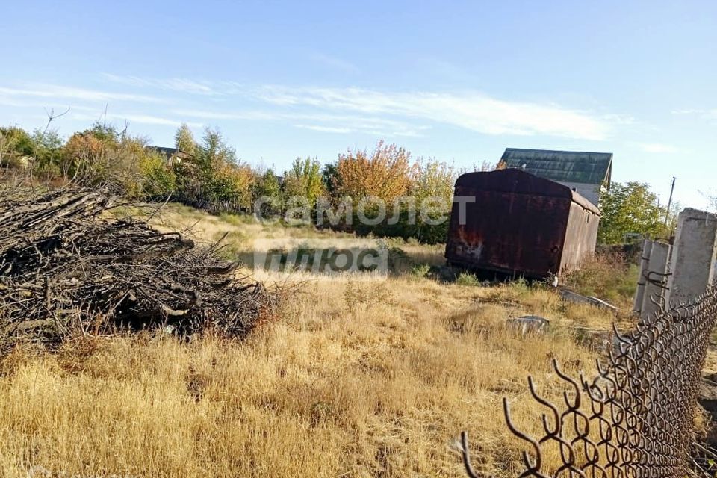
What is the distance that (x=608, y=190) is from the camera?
2538 centimetres

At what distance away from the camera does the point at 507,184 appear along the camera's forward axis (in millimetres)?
12250

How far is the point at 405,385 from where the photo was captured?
419cm

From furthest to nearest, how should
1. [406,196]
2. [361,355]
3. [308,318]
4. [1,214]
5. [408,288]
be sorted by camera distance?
1. [406,196]
2. [408,288]
3. [308,318]
4. [361,355]
5. [1,214]

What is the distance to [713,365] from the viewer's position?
19.1 feet

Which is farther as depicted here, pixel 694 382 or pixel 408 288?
pixel 408 288

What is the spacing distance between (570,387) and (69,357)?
17.5 feet

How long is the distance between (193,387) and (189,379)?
18 cm

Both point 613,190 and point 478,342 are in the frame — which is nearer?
point 478,342

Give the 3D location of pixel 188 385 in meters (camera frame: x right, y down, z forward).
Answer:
(-1.64, 1.41, 3.97)

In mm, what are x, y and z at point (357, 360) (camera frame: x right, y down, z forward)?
(-14, 1518, 5156)

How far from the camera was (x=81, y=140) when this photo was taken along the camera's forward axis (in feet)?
71.1

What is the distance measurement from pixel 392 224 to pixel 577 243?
32.9 feet

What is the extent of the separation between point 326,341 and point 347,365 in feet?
2.38

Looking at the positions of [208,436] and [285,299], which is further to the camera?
[285,299]

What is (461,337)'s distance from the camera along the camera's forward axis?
6.08 meters

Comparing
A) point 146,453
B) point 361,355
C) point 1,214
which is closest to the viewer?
point 146,453

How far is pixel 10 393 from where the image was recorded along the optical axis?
315 centimetres

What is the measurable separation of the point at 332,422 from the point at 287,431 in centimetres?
46

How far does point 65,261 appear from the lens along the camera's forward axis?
438cm

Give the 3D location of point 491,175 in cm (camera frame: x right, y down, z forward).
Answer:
(400, -191, 1245)

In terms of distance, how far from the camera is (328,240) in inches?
729

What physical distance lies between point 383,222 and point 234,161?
50.5 feet
